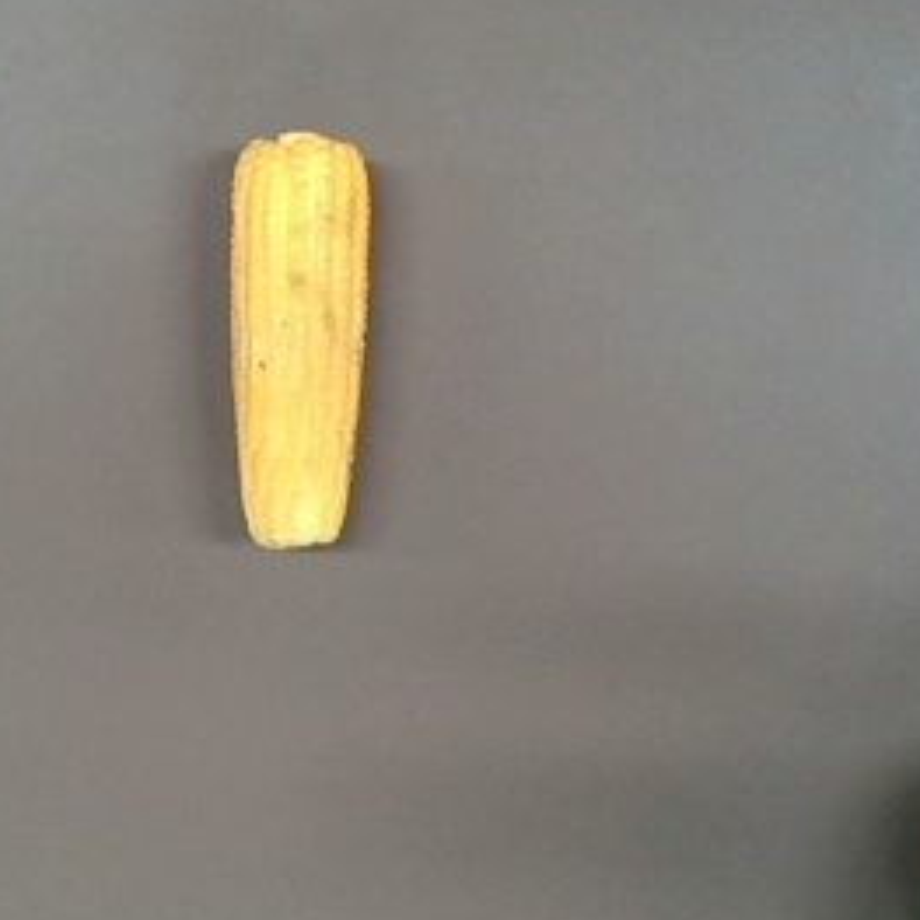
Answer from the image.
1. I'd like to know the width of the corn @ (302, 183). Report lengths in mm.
roughly 48 mm
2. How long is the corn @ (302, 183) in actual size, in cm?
15.2 cm.
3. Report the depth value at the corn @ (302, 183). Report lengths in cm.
Depth: 49.1 cm.
